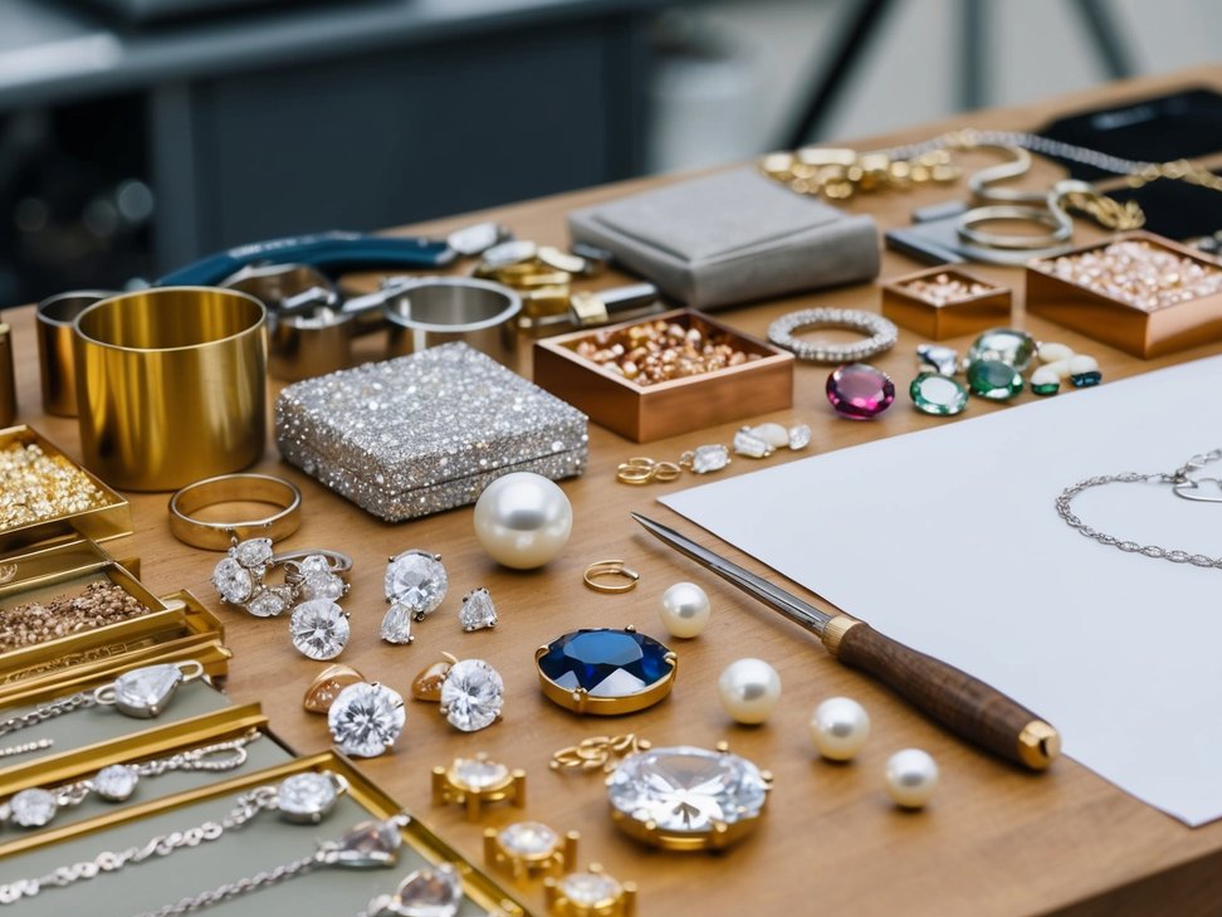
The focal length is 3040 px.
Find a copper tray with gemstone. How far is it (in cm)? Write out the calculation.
Pixel: (670, 394)
Edges: (536, 379), (792, 385)
Apparent size = √((792 - 536)² + (385 - 379)²) = 256 px
Actual size ≈ 8.8 cm
Depth = focal length · actual size / apparent size = 3040 · 8.8 / 256 = 104.5 cm
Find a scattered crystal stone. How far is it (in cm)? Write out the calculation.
Pixel: (687, 789)
Edges: (609, 786), (766, 790)
Apparent size = √((766 - 609)² + (790 - 786)²) = 157 px
Actual size ≈ 4.3 cm
Depth = focal length · actual size / apparent size = 3040 · 4.3 / 157 = 83.3 cm
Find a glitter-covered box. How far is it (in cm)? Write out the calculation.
Pixel: (426, 432)
Edges: (277, 432), (585, 429)
Apparent size = √((585 - 277)² + (432 - 429)²) = 308 px
Actual size ≈ 10.0 cm
Depth = focal length · actual size / apparent size = 3040 · 10.0 / 308 = 98.7 cm
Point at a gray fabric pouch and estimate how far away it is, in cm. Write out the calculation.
Pixel: (732, 238)
Edges: (567, 223), (879, 253)
Apparent size = √((879 - 567)² + (253 - 223)²) = 313 px
Actual size ≈ 11.9 cm
Depth = focal length · actual size / apparent size = 3040 · 11.9 / 313 = 115.6 cm
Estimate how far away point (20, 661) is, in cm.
87.8
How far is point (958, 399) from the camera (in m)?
1.059
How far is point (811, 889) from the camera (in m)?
0.804
